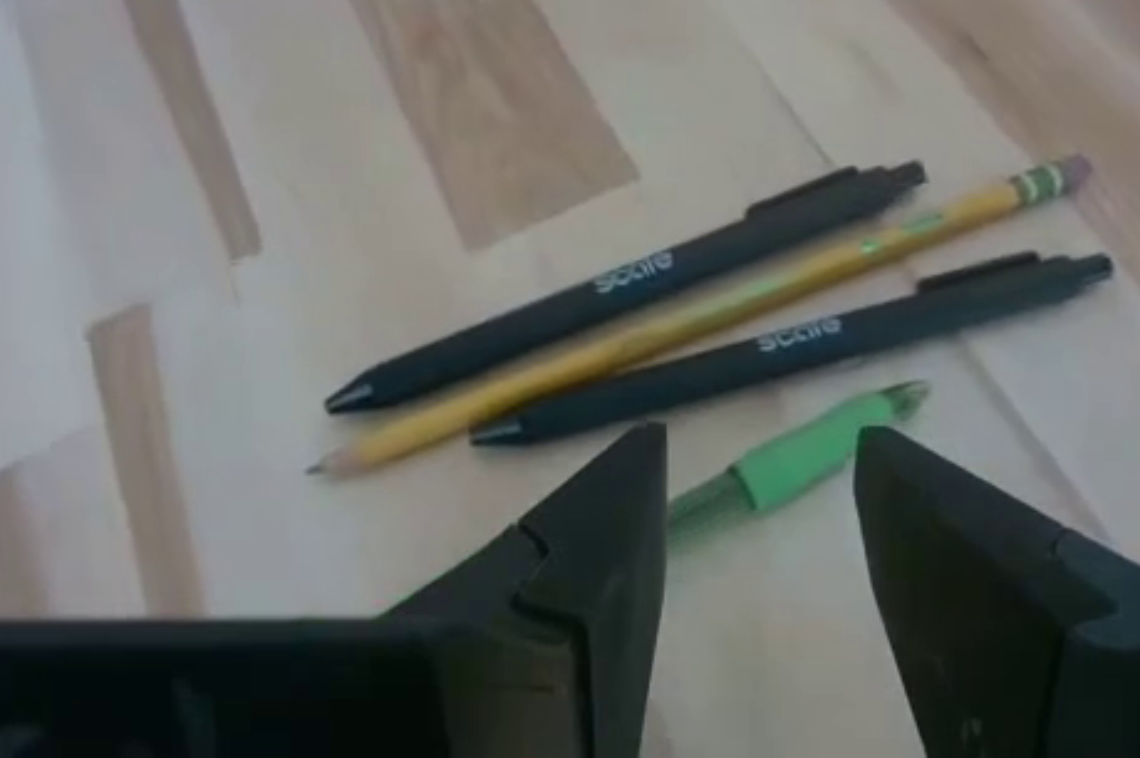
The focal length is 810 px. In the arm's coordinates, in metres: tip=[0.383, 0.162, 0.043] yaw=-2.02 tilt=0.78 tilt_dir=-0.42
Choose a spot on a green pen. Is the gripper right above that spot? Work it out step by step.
Green pen: at (799, 457)
Where the gripper would land: (748, 530)
Error right in the image ≈ 0.010 m
Error up in the image ≈ 0.014 m
Image right, in the arm's axes = (cos(yaw), sin(yaw)) = (cos(-2.02), sin(-2.02)) = (-0.434, -0.901)
Image up, in the arm's axes = (-sin(yaw), cos(yaw)) = (0.901, -0.434)
Move = error right × image right + error up × image up = 0.010 × (-0.434, -0.901) + 0.014 × (0.901, -0.434) = (0.008, -0.015) m
New position = tip + move = (0.383, 0.162) + (0.008, -0.015) = (0.391, 0.147) m
Length of the move = √(0.008² + (-0.015)²) = 0.017 m
Lined up (within 0.02 m)? 0.017 < 0.02, so yes
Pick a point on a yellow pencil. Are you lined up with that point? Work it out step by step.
Yellow pencil: at (687, 320)
Where the gripper would land: (748, 530)
Error right in the image ≈ -0.013 m
Error up in the image ≈ 0.046 m
Image right, in the arm's axes = (cos(yaw), sin(yaw)) = (cos(-2.02), sin(-2.02)) = (-0.434, -0.901)
Image up, in the arm's axes = (-sin(yaw), cos(yaw)) = (0.901, -0.434)
Move = error right × image right + error up × image up = -0.013 × (-0.434, -0.901) + 0.046 × (0.901, -0.434) = (0.047, -0.008) m
New position = tip + move = (0.383, 0.162) + (0.047, -0.008) = (0.430, 0.154) m
Length of the move = √(0.047² + (-0.008)²) = 0.048 m
Lined up (within 0.02 m)? 0.048 ≥ 0.02, so no
